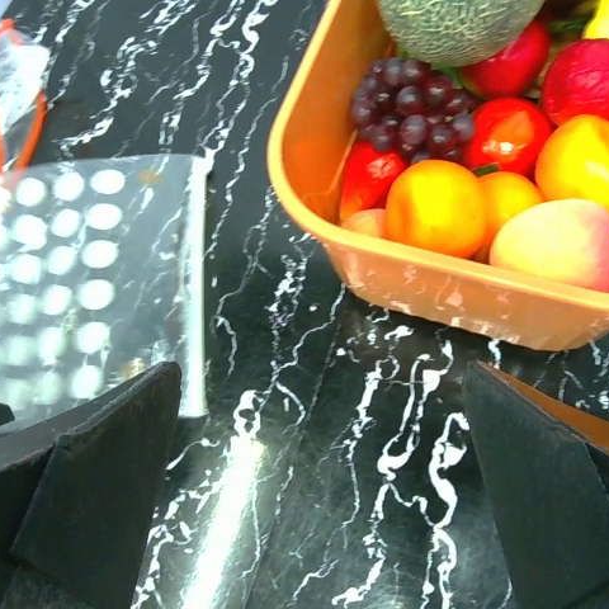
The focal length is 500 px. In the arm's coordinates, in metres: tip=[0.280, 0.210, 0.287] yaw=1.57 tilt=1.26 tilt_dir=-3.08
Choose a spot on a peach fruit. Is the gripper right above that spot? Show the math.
Peach fruit: at (553, 244)
Going straight down, the gripper lands at: (389, 460)
Offset right in the picture ≈ 0.111 m
Offset up in the picture ≈ 0.102 m
Picture right, in the arm's axes = (cos(yaw), sin(yaw)) = (cos(1.57), sin(1.57)) = (0.001, 1.000)
Picture up, in the arm's axes = (-sin(yaw), cos(yaw)) = (-1.000, 0.001)
Move = offset right × picture right + offset up × picture up = 0.111 × (0.001, 1.000) + 0.102 × (-1.000, 0.001) = (-0.102, 0.111) m
New position = tip + move = (0.280, 0.210) + (-0.102, 0.111) = (0.178, 0.321) m
Distance to move = √((-0.102)² + 0.111²) = 0.151 m
Lined up (within 0.02 m)? 0.151 ≥ 0.02, so no
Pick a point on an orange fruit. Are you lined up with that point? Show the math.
Orange fruit: at (435, 207)
Going straight down, the gripper lands at: (389, 460)
Offset right in the picture ≈ 0.048 m
Offset up in the picture ≈ 0.139 m
Picture right, in the arm's axes = (cos(yaw), sin(yaw)) = (cos(1.57), sin(1.57)) = (0.001, 1.000)
Picture up, in the arm's axes = (-sin(yaw), cos(yaw)) = (-1.000, 0.001)
Move = offset right × picture right + offset up × picture up = 0.048 × (0.001, 1.000) + 0.139 × (-1.000, 0.001) = (-0.139, 0.048) m
New position = tip + move = (0.280, 0.210) + (-0.139, 0.048) = (0.141, 0.258) m
Distance to move = √((-0.139)² + 0.048²) = 0.147 m
Lined up (within 0.02 m)? 0.147 ≥ 0.02, so no
